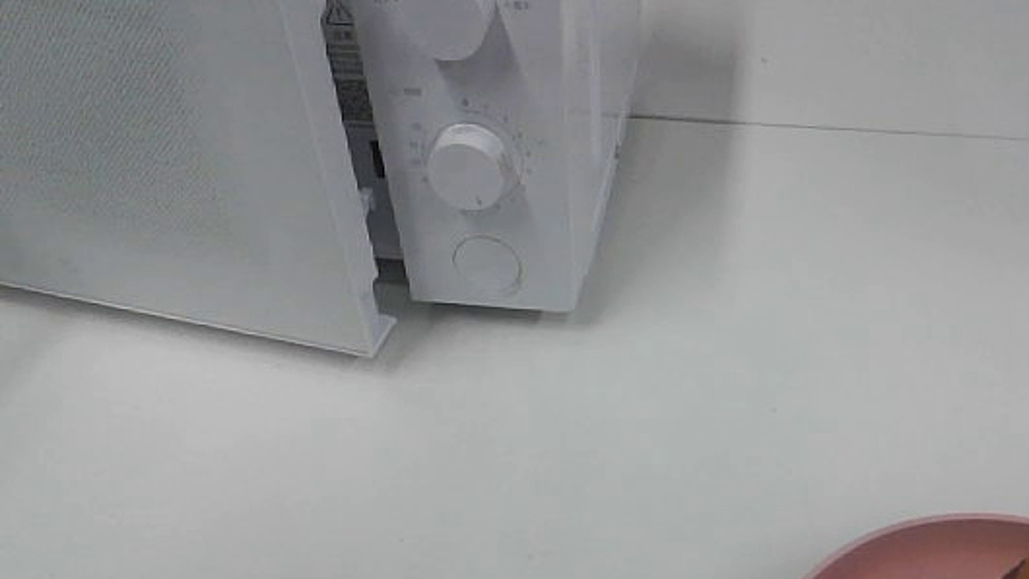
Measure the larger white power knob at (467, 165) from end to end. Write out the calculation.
Physical size ≈ 3.9 cm
Edges: (438, 136), (500, 198)
Size in the image = √((500 − 438)² + (198 − 136)²) = 88 px
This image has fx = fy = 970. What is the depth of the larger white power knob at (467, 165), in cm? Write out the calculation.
Depth = focal length × physical size ÷ size in the image = 970 × 3.9 ÷ 88 = 43.0 cm
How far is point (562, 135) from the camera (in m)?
0.45
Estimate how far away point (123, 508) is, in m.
0.46
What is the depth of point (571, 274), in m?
0.51
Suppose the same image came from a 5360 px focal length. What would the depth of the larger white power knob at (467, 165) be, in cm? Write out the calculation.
Depth = focal length × physical size ÷ size in the image = 5360 × 3.9 ÷ 88 = 237.5 cm
